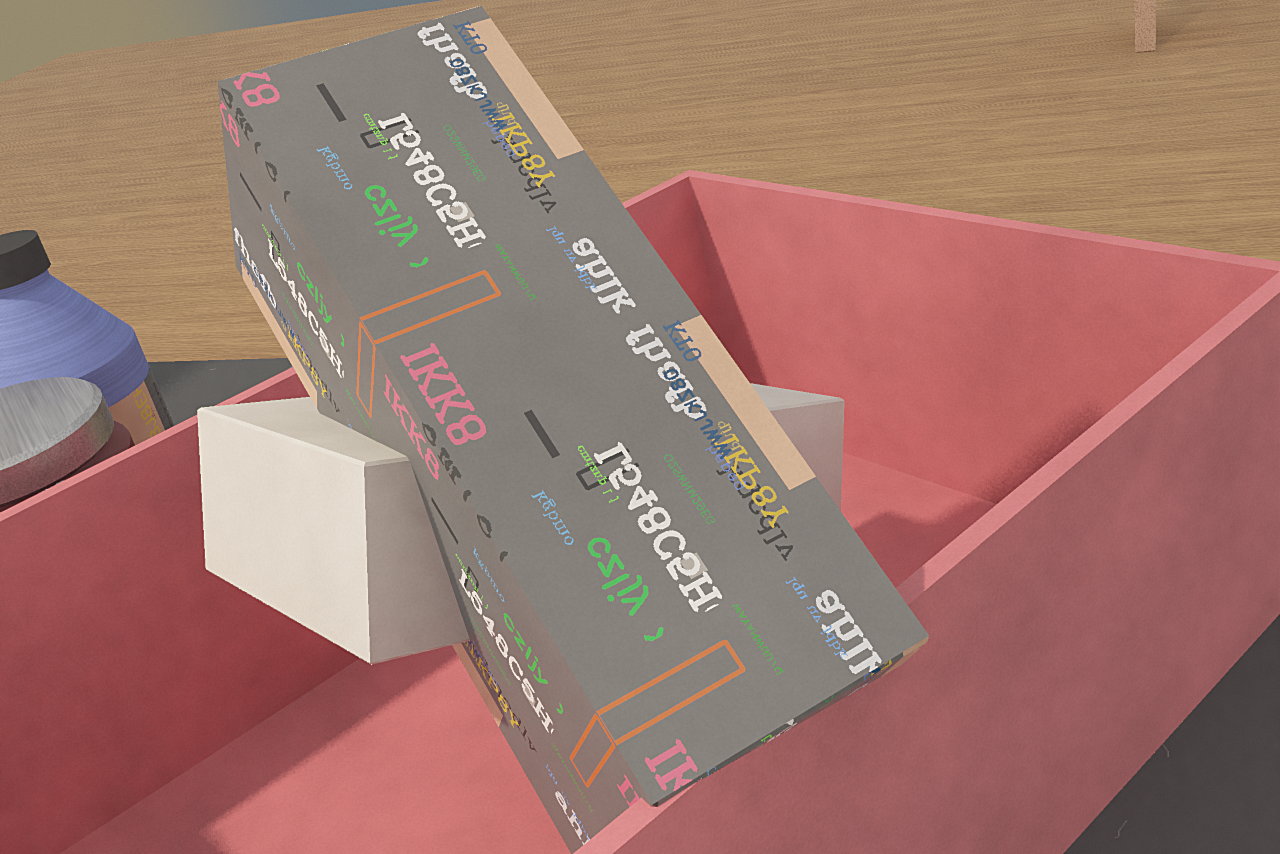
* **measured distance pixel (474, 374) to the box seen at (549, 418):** 1.9 centimetres
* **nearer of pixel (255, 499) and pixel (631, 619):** pixel (631, 619)
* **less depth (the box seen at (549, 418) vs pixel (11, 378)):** the box seen at (549, 418)
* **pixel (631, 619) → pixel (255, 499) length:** 12.3 centimetres
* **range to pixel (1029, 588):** 31.6 centimetres
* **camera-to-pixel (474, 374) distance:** 28.2 centimetres
